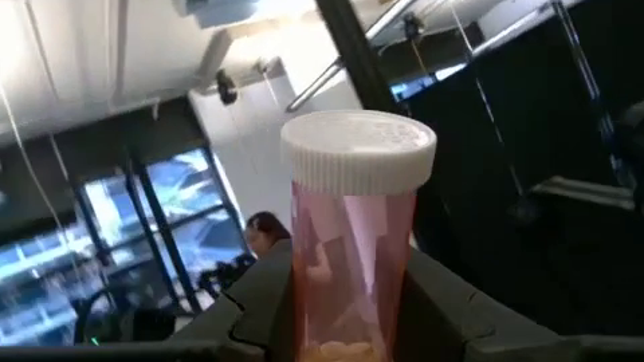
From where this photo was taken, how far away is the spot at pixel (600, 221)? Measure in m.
Approx. 2.13 m.

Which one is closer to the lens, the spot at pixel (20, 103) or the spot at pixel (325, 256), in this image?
The spot at pixel (325, 256).

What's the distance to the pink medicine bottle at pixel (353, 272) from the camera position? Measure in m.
Approx. 0.08 m.

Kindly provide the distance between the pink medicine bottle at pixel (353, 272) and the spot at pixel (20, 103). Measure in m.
Approx. 4.53 m.

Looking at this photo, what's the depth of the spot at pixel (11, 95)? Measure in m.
Approx. 3.50 m.

